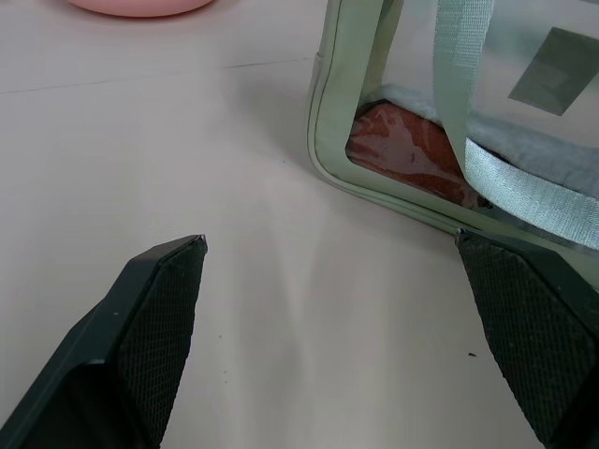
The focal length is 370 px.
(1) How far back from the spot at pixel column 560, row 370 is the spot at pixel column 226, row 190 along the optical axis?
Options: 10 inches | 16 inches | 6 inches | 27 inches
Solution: 6 inches
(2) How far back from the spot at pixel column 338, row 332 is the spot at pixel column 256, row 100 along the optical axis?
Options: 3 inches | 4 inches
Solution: 4 inches
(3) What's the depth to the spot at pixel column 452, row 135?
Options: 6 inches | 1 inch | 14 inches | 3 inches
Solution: 6 inches
